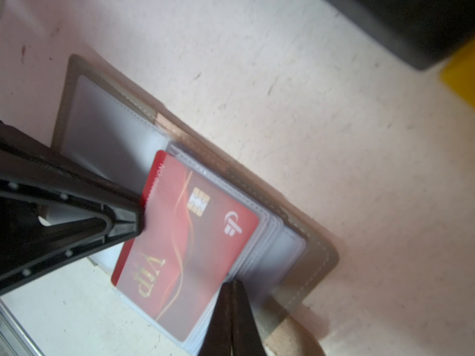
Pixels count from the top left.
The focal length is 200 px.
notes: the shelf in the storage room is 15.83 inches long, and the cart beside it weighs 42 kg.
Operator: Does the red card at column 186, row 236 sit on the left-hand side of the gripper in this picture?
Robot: yes
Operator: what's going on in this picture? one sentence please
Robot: a black robot-style gripper is reaching over a pale surface to a stack of cards in a shallow holder, with a red card marked vip on top.
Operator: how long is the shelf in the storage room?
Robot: the shelf is 15.83 inches long.
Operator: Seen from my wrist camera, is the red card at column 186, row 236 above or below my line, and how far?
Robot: 0.022 m up
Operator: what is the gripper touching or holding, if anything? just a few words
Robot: a red vip card
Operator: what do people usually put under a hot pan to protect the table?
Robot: a trivet
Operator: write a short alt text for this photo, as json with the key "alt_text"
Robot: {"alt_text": "a black gripper at a red vip card on top of a stack of cards in a shallow holder"}
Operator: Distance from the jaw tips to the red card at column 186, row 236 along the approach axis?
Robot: 0.013 m
